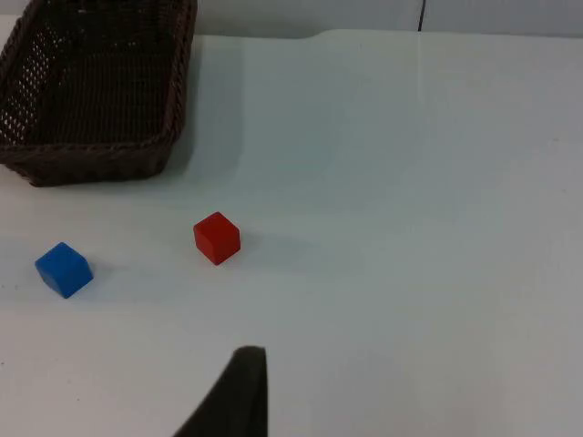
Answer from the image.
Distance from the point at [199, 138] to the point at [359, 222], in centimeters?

~20.6 centimetres

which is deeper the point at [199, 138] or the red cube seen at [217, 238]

The point at [199, 138]

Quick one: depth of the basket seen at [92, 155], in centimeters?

~50.0 centimetres

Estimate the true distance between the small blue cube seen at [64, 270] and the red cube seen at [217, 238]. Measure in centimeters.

~12.6 centimetres

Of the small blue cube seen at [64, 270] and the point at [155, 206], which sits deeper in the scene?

The point at [155, 206]

